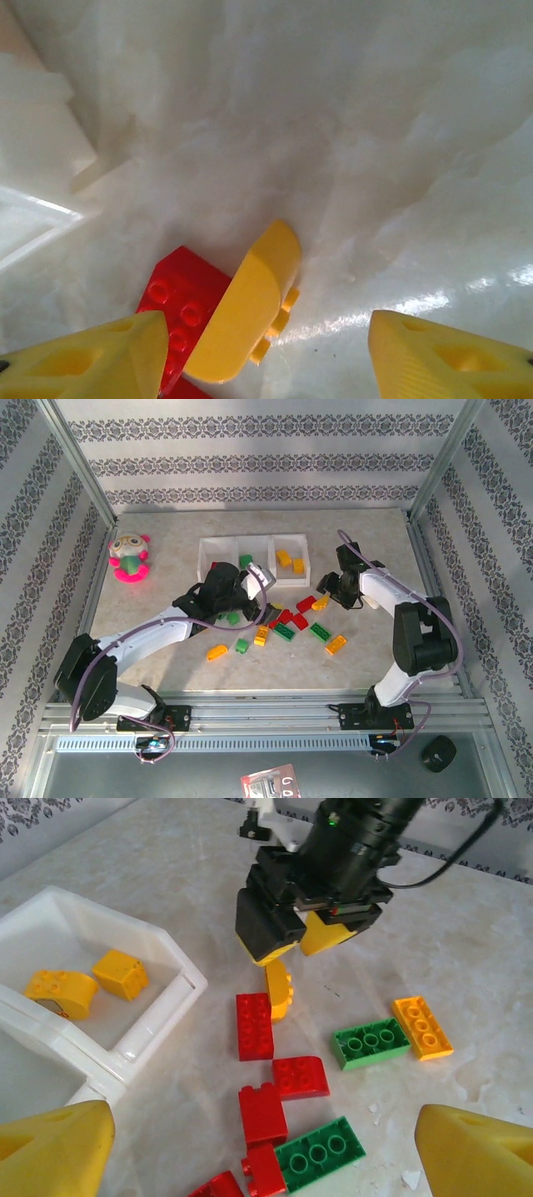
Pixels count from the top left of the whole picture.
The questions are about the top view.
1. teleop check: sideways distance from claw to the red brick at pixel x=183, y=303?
3.4 centimetres left.
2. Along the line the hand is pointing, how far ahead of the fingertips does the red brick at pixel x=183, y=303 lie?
3.3 centimetres.
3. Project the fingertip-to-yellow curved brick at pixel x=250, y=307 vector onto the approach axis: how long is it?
1.5 centimetres.
